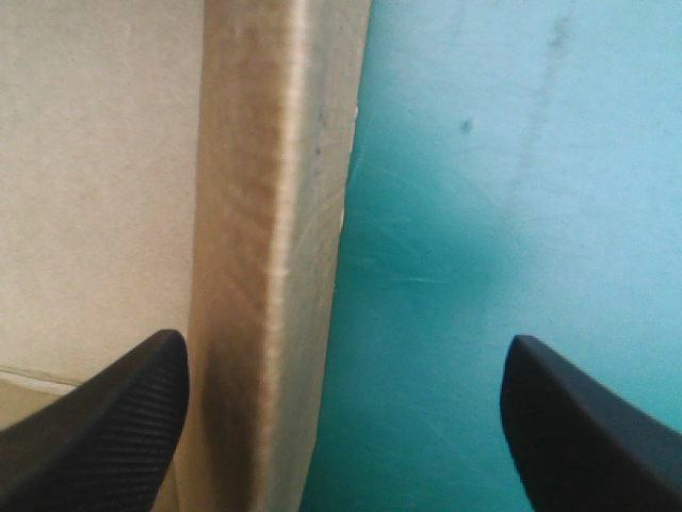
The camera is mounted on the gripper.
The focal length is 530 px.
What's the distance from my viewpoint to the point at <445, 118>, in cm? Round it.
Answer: 17 cm
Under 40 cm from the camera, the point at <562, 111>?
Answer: Yes
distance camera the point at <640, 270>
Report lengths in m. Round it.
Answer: 0.17 m
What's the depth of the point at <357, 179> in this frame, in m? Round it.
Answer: 0.18 m
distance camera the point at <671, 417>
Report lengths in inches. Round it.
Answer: 7 in
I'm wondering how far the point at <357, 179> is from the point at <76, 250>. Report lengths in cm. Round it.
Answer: 11 cm
